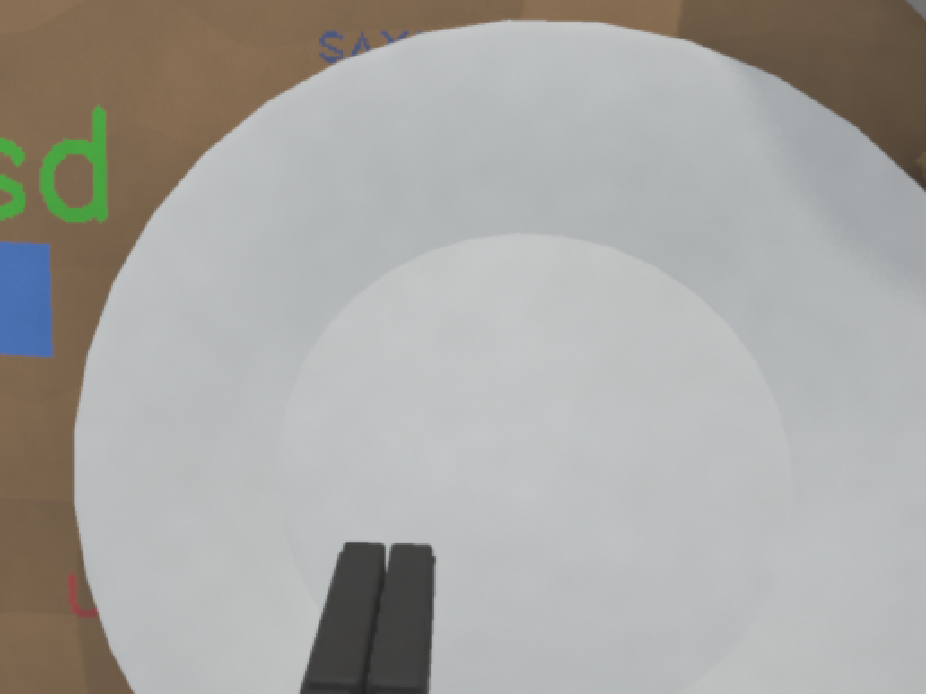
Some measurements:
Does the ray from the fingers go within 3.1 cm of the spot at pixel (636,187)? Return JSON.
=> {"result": false}
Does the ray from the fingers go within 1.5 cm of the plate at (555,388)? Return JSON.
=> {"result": false}
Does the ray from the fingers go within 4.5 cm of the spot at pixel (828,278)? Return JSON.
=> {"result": false}
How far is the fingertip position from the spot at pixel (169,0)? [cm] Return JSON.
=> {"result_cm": 15.6}
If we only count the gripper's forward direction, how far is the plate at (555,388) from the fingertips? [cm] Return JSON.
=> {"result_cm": 7.9}
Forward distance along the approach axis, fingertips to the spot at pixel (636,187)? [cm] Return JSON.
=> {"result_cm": 7.6}
